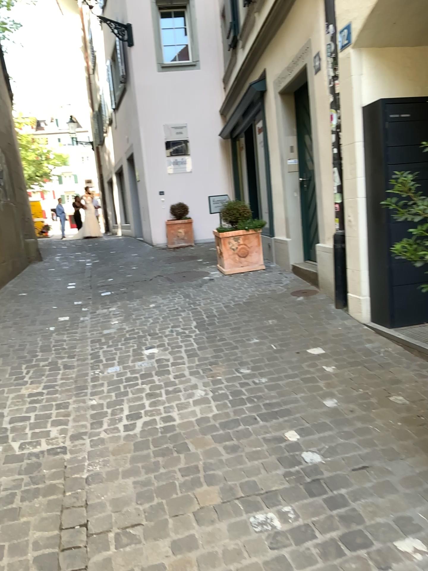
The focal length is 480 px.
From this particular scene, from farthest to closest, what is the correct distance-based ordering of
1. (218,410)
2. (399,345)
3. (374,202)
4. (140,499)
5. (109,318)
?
1. (109,318)
2. (374,202)
3. (399,345)
4. (218,410)
5. (140,499)

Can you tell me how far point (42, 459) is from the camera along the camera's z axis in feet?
7.87

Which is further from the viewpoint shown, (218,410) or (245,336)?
(245,336)

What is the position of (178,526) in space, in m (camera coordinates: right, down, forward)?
(-0.14, 0.95, 1.87)

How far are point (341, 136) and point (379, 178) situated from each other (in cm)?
58

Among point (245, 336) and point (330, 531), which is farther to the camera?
point (245, 336)

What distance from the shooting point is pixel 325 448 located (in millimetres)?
2281

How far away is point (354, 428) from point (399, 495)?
51 cm

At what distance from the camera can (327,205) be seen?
435 centimetres

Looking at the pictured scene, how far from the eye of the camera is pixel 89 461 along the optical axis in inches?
92.7

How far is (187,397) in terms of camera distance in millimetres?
2941

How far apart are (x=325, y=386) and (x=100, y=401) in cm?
140

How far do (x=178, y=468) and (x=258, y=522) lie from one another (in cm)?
52

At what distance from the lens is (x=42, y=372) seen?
11.5 ft

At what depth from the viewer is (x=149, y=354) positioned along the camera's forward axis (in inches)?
146

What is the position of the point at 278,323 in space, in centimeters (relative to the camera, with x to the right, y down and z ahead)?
(55, 34, 411)

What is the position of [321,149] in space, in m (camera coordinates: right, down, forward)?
(0.94, -1.19, 4.23)

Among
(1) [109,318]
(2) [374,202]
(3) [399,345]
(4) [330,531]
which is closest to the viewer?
(4) [330,531]

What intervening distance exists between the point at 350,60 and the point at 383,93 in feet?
1.24

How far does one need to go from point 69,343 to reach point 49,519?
7.39 ft

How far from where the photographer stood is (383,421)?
8.07 ft

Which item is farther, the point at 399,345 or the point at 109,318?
the point at 109,318

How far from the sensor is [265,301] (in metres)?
4.75
